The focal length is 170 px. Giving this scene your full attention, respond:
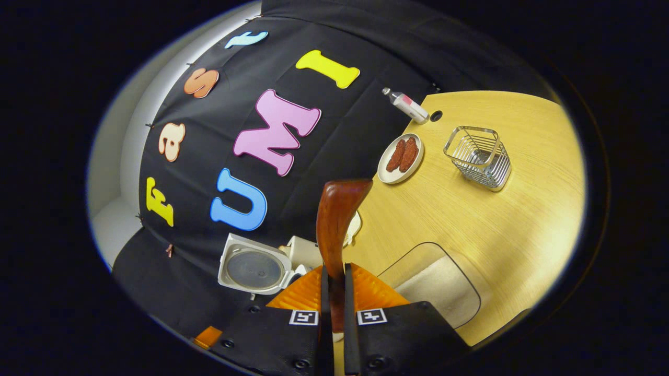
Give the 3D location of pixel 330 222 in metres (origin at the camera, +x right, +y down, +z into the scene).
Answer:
(-0.003, 0.020, 0.096)

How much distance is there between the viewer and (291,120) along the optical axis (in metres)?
0.637

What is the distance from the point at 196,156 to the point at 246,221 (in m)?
0.475

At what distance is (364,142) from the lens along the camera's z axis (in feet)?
2.296

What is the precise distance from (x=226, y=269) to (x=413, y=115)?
0.845m

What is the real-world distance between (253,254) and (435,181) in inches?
22.03

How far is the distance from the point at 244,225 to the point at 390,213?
697 mm

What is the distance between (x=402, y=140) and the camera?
21.51 inches

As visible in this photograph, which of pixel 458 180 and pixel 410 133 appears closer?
pixel 458 180

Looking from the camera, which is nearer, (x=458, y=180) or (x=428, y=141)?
(x=458, y=180)

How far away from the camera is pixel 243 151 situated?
65.2cm

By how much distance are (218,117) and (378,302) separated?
90.2 centimetres

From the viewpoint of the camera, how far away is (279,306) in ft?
0.229

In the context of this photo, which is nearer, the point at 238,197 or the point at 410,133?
the point at 410,133

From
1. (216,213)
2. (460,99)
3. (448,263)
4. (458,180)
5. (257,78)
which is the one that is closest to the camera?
(448,263)

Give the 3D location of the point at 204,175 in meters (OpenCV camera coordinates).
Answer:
(-0.659, -0.097, 0.649)

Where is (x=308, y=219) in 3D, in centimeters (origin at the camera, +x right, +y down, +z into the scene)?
(-13.1, 15.4, 81.5)

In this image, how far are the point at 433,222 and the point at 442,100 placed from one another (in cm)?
49.5

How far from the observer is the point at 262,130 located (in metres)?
0.635

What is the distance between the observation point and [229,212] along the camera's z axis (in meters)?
0.725

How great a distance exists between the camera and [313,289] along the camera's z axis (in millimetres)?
95

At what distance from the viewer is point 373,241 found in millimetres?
477

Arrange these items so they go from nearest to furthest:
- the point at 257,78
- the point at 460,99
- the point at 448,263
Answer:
the point at 448,263
the point at 460,99
the point at 257,78
